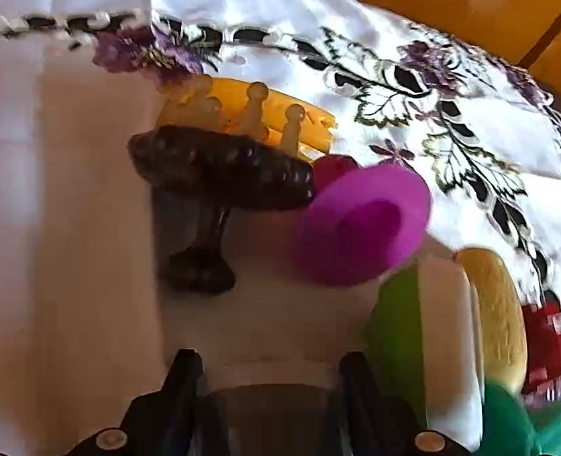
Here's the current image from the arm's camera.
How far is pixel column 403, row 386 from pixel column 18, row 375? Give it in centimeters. 11.9 cm
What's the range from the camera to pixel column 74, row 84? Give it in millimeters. 169 mm
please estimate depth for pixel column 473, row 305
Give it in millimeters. 123 mm
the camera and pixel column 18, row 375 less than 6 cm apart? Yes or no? no
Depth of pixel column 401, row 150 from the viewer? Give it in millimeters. 225 mm
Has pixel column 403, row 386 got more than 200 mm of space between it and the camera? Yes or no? no
